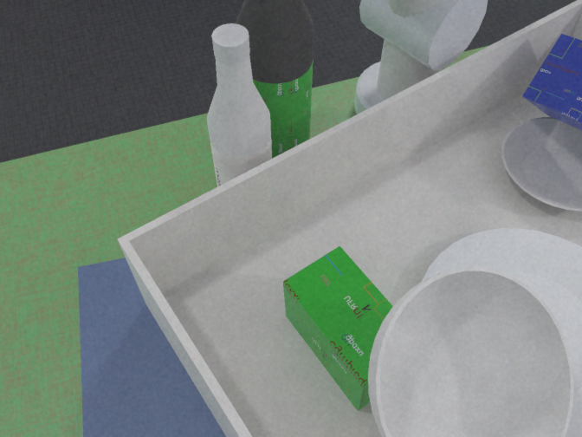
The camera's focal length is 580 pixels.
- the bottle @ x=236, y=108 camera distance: 0.51 metres
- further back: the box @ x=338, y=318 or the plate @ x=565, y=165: The plate
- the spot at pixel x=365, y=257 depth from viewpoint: 0.61 metres
